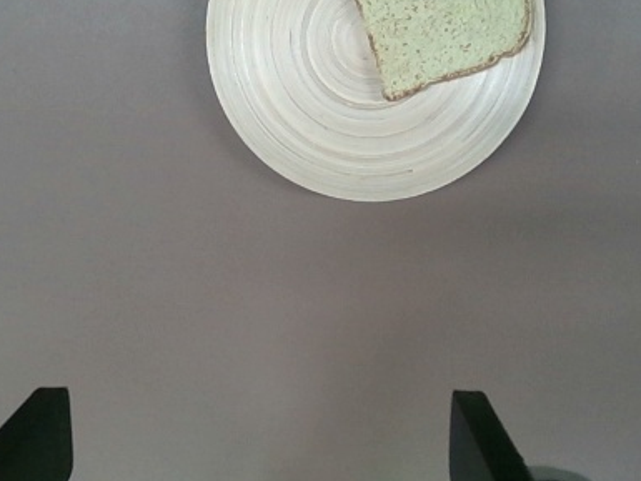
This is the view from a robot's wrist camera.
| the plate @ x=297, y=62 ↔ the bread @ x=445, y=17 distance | 0.14 meters |
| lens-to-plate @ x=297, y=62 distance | 0.60 meters |
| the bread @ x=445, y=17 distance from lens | 0.56 meters |
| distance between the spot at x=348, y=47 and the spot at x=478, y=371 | 0.37 meters |
